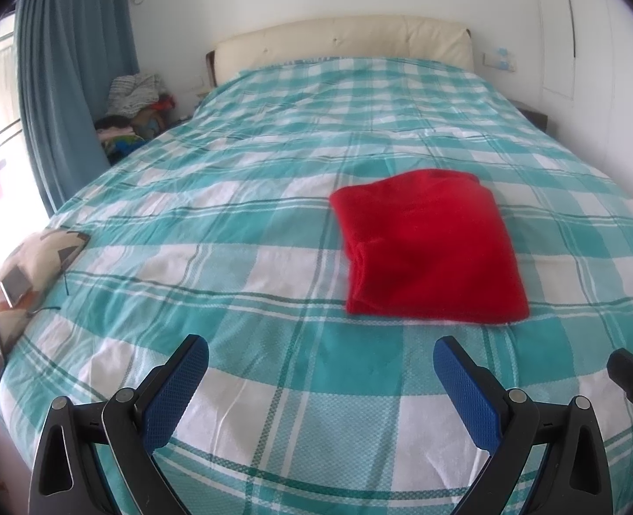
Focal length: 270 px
Of the two, the spot at pixel (130, 93) and the spot at pixel (506, 67), which one is farther back? The spot at pixel (130, 93)
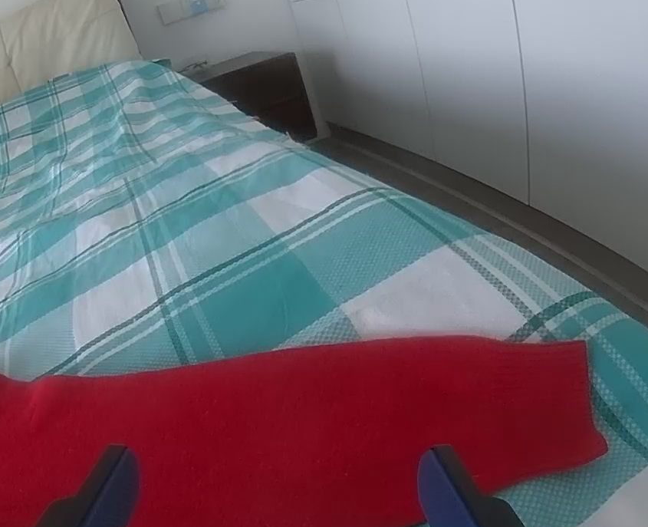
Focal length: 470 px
Of the two, the spot at pixel (170, 375) and the spot at pixel (623, 107), which one is farther back? The spot at pixel (623, 107)
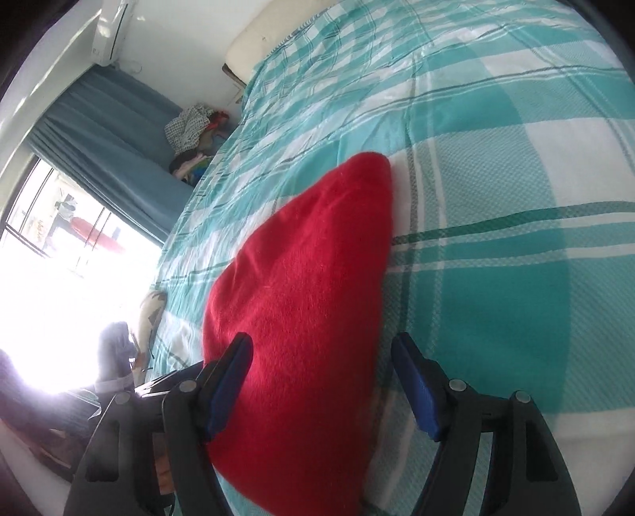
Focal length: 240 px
Of the two, the spot at pixel (466, 273) and the spot at pixel (403, 103), which one is farther back? The spot at pixel (403, 103)
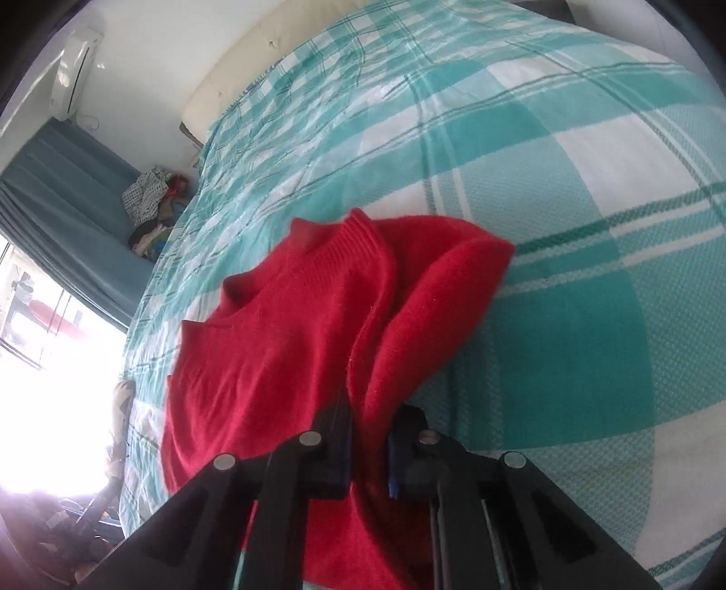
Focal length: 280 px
Of the two, the spot at pixel (464, 371) and the spot at pixel (185, 190), which one is farther back? The spot at pixel (185, 190)
